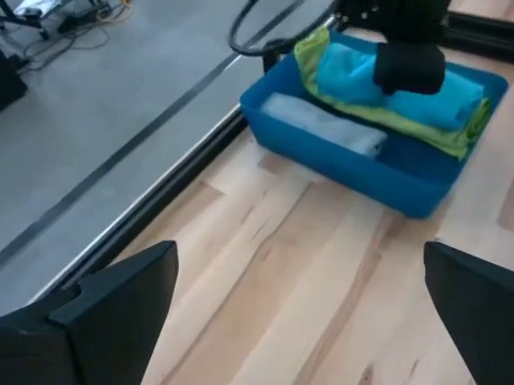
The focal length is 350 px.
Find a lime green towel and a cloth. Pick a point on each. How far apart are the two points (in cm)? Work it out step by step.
Lime green towel: at (451, 142), depth: about 37.7 cm
Cloth: at (360, 138), depth: about 38.3 cm
Offset in the image plane: about 9.9 cm
Depth offset = 38.3 - 37.7 = 0.6 cm
Total distance = sqrt(offset in the image plane^2 + depth offset^2) = sqrt(9.9^2 + 0.6^2) = 9.9 cm
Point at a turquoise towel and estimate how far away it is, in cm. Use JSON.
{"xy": [443, 110], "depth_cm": 36.1}
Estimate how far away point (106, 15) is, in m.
2.62
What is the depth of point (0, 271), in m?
1.39
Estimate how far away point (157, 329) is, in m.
0.09
